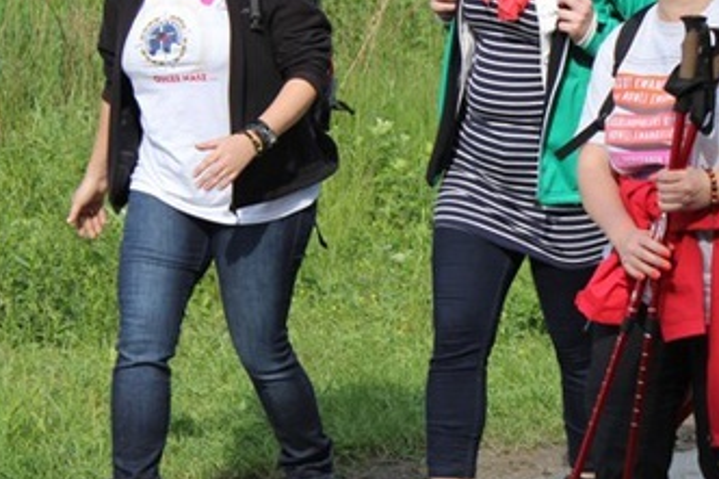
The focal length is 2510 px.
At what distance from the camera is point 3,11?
439 inches

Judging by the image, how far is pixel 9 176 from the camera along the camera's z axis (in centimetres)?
1009

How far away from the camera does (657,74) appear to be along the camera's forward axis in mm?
5252

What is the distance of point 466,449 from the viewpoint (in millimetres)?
6533

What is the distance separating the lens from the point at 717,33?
16.6 feet

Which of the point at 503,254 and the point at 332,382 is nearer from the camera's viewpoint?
the point at 503,254

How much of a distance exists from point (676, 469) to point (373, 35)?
15.0 feet

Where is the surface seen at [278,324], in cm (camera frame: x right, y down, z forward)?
(-22, 22, 668)

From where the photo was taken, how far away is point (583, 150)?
5.34 metres

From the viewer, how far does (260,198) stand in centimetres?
656

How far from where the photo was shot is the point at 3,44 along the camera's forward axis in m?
11.0

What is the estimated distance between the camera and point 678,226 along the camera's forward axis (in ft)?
16.9

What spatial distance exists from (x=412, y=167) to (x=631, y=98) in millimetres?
5462

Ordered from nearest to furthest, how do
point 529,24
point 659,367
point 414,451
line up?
point 659,367 < point 529,24 < point 414,451

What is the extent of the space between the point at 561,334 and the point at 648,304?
1.42 metres

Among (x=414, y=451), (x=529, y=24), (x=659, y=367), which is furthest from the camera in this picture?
(x=414, y=451)

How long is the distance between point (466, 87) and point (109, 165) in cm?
97

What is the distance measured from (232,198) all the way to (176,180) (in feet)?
0.50

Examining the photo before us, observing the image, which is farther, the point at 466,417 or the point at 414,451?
the point at 414,451

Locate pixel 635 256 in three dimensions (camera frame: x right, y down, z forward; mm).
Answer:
(563, 35, 5103)

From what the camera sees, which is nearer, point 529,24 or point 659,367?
point 659,367

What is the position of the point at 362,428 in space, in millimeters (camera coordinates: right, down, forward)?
(10, 590, 7860)

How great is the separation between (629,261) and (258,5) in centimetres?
173
